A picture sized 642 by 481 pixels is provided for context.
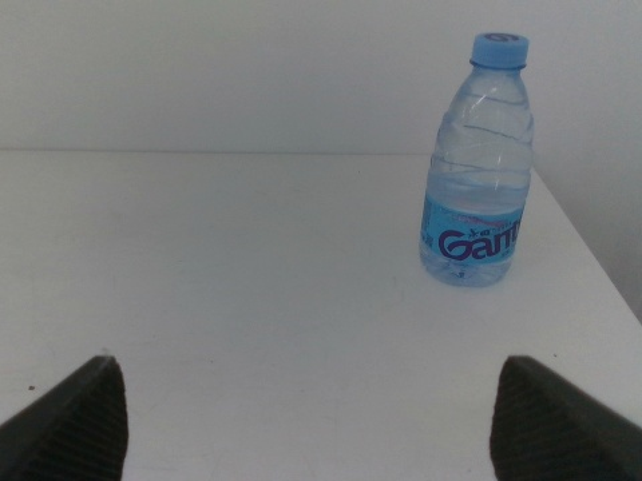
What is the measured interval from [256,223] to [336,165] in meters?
0.145

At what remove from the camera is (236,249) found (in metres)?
0.472

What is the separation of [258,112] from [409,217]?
19.4 cm

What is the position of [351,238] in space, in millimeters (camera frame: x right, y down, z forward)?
(24, -2, 494)

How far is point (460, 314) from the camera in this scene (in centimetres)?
41.4

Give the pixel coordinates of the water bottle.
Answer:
[479, 169]

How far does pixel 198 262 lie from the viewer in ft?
1.488

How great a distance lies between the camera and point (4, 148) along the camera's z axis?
62.3 centimetres

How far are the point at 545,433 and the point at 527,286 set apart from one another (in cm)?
36.3

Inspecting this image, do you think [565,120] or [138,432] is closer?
[138,432]

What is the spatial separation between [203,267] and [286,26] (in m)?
0.258

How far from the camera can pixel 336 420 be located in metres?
0.327

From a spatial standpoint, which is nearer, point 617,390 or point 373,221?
point 617,390

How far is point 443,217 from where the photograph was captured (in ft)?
1.365

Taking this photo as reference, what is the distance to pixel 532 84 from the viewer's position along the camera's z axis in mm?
606

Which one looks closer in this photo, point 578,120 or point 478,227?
point 478,227

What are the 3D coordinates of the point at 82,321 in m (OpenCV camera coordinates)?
(-0.157, 0.053, 0.386)

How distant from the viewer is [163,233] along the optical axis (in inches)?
19.17
